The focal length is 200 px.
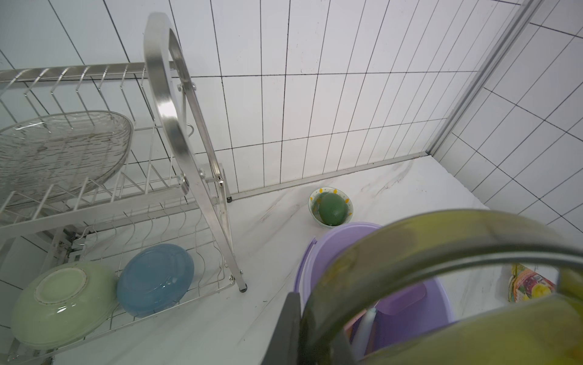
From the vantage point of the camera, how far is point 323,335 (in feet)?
0.21

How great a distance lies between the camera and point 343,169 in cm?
69.7

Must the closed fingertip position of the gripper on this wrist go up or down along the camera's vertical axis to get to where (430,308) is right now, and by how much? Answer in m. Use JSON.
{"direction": "down", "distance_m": 0.117}

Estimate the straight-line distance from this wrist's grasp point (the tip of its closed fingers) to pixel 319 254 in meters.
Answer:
0.22

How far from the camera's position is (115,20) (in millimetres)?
249

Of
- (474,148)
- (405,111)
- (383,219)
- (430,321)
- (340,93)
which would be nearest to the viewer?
(430,321)

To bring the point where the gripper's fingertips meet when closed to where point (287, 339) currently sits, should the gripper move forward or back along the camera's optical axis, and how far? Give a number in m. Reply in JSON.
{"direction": "back", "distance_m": 0.031}

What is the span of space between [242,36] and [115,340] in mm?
509

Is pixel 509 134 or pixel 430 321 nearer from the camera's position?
pixel 430 321

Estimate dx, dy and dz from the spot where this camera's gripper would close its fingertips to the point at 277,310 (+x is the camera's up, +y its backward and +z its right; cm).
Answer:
(-18.3, -30.6, -4.8)

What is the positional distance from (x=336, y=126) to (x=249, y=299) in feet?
1.46

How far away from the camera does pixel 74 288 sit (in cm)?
28.9

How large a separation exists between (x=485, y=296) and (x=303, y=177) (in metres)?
0.53

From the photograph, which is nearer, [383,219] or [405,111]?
[383,219]

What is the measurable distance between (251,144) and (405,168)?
0.57 metres

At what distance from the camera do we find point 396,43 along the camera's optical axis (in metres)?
0.47

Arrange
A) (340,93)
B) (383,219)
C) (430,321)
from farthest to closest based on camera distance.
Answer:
1. (383,219)
2. (340,93)
3. (430,321)

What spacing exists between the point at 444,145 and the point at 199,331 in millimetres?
957

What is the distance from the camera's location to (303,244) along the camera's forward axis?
50.0cm

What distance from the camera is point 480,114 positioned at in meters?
0.69

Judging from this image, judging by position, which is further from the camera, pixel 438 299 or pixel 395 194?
pixel 395 194

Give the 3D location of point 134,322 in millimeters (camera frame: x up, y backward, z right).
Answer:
(-223, -352, -288)

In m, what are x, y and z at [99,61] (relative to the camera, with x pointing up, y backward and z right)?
(0.149, -0.268, -0.265)

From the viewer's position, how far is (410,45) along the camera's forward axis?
48.8cm

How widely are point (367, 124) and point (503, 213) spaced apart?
584mm

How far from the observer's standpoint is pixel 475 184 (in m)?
0.74

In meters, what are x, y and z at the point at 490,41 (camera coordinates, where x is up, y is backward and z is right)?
(0.380, -0.583, 0.538)
